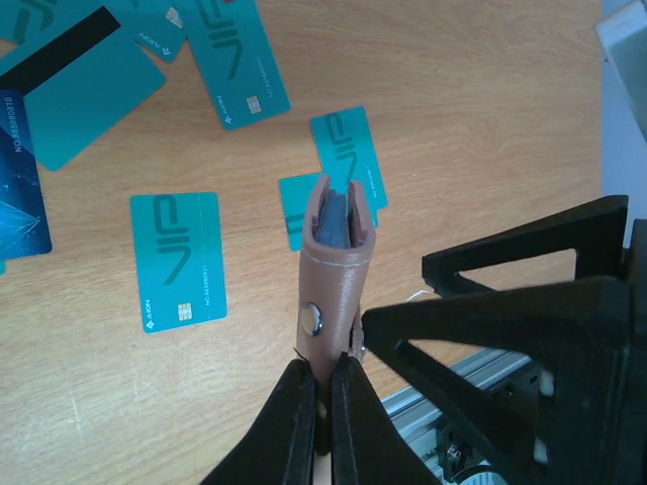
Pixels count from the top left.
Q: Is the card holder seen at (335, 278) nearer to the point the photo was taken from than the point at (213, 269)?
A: Yes.
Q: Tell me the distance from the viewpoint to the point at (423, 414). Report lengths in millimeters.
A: 383
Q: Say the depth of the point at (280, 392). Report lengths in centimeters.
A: 7.4
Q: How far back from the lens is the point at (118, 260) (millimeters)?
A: 233
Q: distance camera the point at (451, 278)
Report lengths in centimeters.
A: 17.4
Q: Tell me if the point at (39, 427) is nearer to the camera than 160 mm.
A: No.
